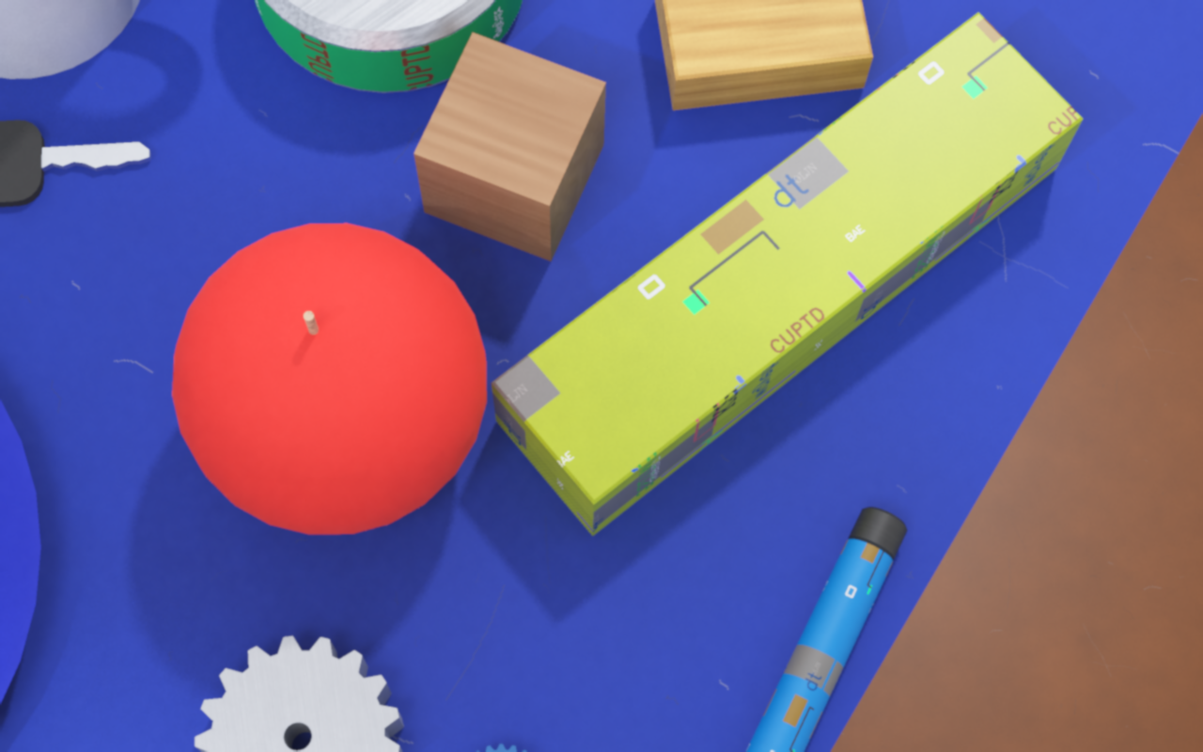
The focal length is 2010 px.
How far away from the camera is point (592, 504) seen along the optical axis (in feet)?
1.754

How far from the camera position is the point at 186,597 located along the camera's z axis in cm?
56.0

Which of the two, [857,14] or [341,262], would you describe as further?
[857,14]

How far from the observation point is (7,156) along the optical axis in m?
0.598

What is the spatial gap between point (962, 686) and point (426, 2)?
80.1cm

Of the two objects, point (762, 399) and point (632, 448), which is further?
point (762, 399)

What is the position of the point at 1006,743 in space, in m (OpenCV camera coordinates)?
(0.253, 0.230, 1.257)

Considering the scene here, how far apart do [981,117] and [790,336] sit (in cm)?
8.7

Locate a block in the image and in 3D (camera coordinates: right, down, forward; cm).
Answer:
[511, 146], at (-2.5, -6.4, 56.0)

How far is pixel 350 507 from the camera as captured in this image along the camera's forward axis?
51.6cm

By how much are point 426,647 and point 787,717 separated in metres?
0.101

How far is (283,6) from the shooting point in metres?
0.582

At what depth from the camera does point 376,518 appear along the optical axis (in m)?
0.525

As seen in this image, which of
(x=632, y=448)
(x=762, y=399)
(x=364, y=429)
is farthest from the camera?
(x=762, y=399)

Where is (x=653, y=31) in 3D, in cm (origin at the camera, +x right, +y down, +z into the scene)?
(1.6, -10.6, 61.8)

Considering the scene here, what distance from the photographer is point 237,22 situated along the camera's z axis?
0.618 metres

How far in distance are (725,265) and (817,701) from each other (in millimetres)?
121

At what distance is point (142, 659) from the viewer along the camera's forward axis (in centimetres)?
55.4
